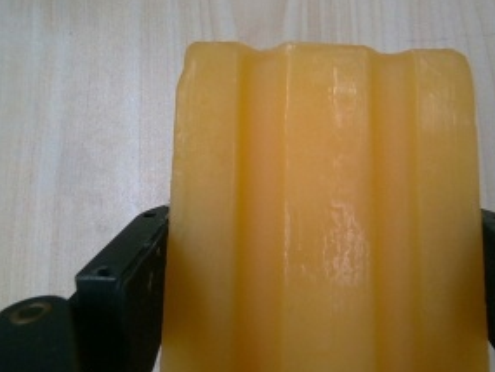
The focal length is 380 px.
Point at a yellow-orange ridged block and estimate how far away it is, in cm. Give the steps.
Location: (325, 306)
Edge pixels: (171, 225), (480, 225)
Size in pixels = 480 - 171 = 309 px
Real size ≈ 6.3 cm
Distance = focal length * real size / size in pixels = 380 * 6.3 / 309 = 7.7 cm
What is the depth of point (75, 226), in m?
0.173
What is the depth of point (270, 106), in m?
0.079
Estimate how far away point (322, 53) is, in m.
0.081
